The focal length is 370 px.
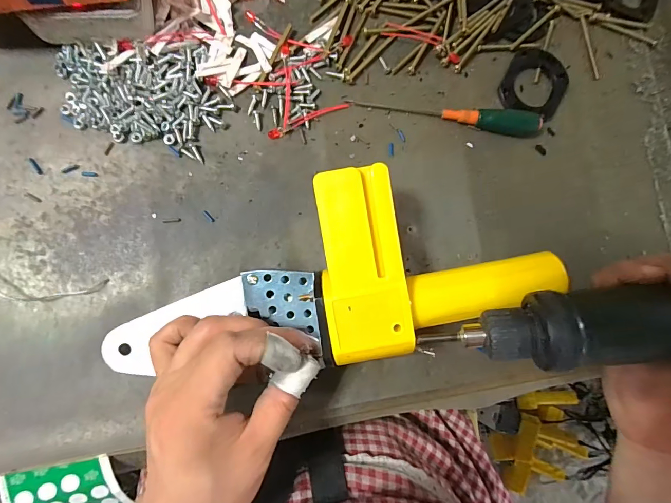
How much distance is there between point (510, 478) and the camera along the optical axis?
0.992 metres

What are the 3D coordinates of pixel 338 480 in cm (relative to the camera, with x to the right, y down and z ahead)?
(0.2, 16.4, 26.1)

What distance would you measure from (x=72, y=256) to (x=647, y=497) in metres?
0.365

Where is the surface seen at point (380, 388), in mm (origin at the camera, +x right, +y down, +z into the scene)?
(31, 95, 255)

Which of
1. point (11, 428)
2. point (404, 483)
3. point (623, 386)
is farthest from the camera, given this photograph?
point (404, 483)

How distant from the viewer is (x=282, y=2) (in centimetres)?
27.8

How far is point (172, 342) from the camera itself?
0.207 m

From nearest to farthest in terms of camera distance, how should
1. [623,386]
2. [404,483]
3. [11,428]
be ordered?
[623,386] < [11,428] < [404,483]

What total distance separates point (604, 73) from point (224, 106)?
0.312 metres

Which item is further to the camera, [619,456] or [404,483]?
[404,483]

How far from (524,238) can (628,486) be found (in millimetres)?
162

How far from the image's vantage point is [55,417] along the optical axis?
228mm

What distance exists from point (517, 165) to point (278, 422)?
0.252 m

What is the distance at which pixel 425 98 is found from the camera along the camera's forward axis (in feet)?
0.935

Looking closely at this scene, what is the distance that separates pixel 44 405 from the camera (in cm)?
22.8

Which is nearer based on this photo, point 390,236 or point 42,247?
point 390,236

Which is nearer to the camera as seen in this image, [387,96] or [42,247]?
[42,247]

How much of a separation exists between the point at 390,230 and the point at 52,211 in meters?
0.219

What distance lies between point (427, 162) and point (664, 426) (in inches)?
8.18

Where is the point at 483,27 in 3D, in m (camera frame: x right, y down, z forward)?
(0.115, -0.174, 0.284)

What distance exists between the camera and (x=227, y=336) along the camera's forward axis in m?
0.174

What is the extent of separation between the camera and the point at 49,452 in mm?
224

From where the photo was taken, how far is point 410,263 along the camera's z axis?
267 mm
